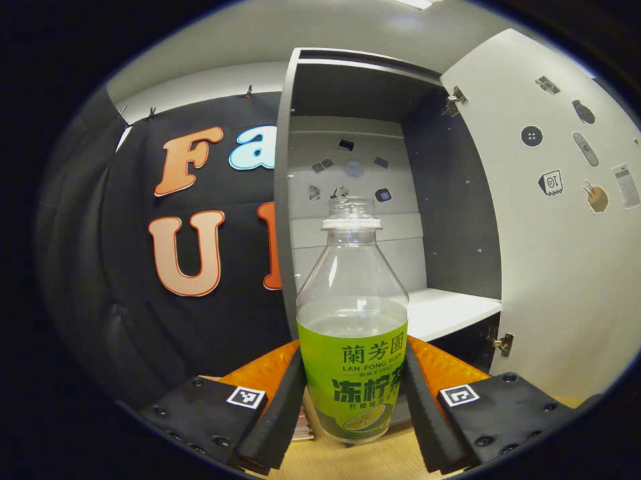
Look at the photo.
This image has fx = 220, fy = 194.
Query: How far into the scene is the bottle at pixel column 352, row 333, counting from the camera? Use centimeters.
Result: 8.8 cm.
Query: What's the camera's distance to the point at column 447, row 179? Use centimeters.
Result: 39.5 cm.
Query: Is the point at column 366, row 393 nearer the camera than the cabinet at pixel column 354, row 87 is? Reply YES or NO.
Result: YES.
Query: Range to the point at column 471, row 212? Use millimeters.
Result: 338 mm.
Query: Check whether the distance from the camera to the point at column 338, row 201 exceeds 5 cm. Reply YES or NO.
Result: YES.
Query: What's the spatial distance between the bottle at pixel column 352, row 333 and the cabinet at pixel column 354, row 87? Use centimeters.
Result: 55.4 cm.
